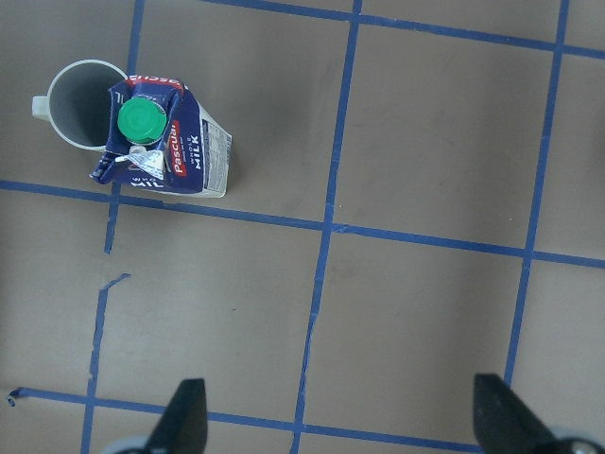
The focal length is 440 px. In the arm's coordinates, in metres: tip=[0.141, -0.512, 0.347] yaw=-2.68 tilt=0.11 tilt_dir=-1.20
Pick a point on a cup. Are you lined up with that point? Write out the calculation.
Cup: pixel (77, 104)
Where the gripper would land: (313, 280)
Offset right in the image ≈ -0.238 m
Offset up in the image ≈ 0.190 m
Image right, in the arm's axes = (cos(yaw), sin(yaw)) = (cos(-2.68), sin(-2.68)) = (-0.895, -0.445)
Image up, in the arm's axes = (-sin(yaw), cos(yaw)) = (0.445, -0.895)
Move = offset right · image right + offset up · image up = -0.238 · (-0.895, -0.445) + 0.190 · (0.445, -0.895) = (0.298, -0.064) m
New position = tip + move = (0.141, -0.512) + (0.298, -0.064) = (0.439, -0.576) m
Length of the move = √(0.298² + (-0.064)²) = 0.305 m
Lined up (within 0.02 m)? 0.305 ≥ 0.02, so no
